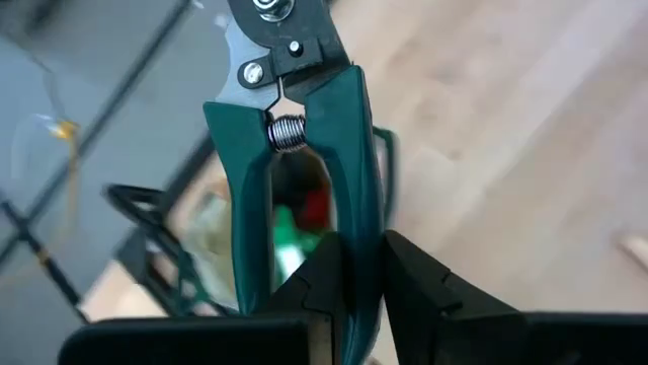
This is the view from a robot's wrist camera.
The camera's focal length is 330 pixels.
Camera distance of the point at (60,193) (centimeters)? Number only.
165.9
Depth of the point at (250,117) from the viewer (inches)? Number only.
3.8
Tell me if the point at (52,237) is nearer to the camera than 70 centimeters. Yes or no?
no
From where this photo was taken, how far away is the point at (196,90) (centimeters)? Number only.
150.8
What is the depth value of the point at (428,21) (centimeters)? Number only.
40.2
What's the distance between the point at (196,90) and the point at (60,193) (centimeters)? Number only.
91.2
